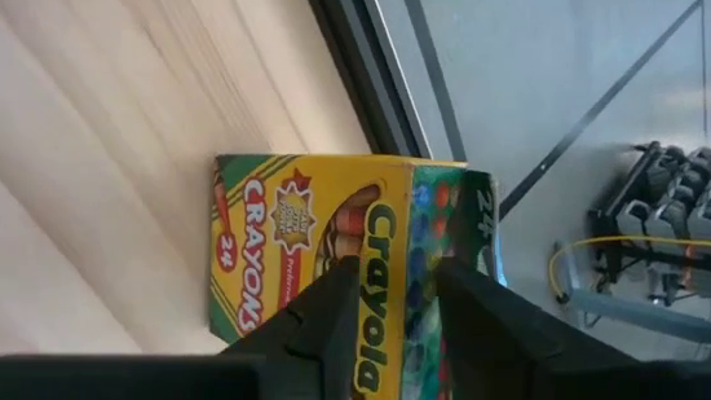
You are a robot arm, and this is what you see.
Depth reading at the spot at pixel (587, 79)?
approx. 2.261 metres

Depth of the yellow-green crayon box at pixel (387, 232) from the viewer?
approx. 0.099 metres

From the camera's point of view, how much farther is the spot at pixel (533, 228) than the spot at pixel (9, 23)?
approx. 1.867 metres

Measure the straight-line distance from the spot at pixel (433, 188) to the yellow-green crayon box at pixel (387, 232).
approx. 0.016 metres

